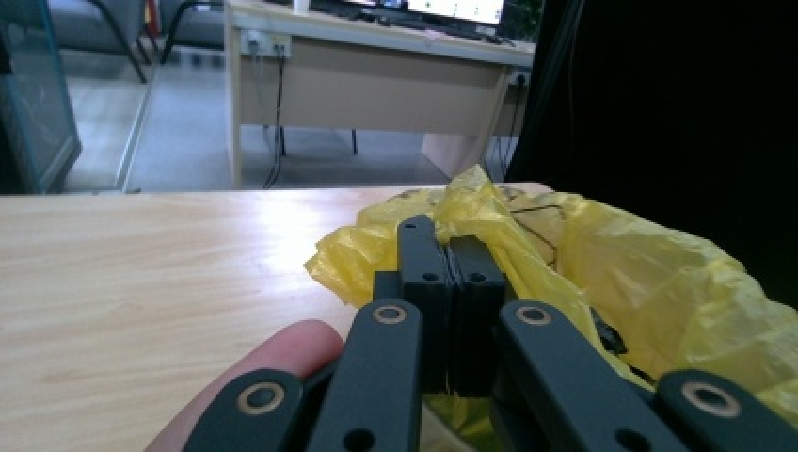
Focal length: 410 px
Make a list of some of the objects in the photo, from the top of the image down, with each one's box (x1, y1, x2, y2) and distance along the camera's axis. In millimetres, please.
white desk: [226, 0, 535, 186], 1571 mm
gray chair: [49, 0, 151, 83], 2402 mm
black keyboard: [391, 19, 482, 40], 1745 mm

